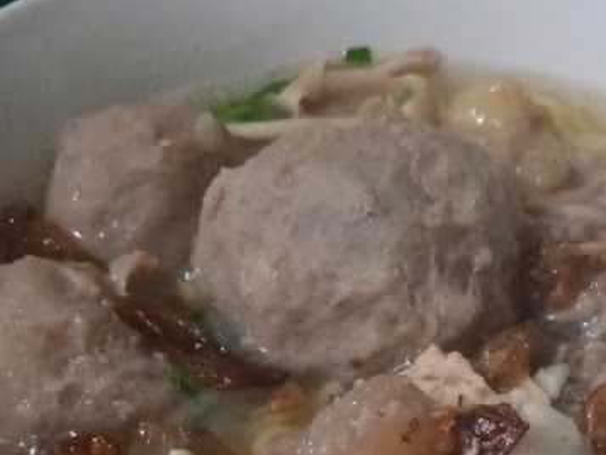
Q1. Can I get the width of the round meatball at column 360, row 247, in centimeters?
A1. Best guess: 5.7 cm.

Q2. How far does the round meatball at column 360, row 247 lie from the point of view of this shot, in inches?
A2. 14.4 in.

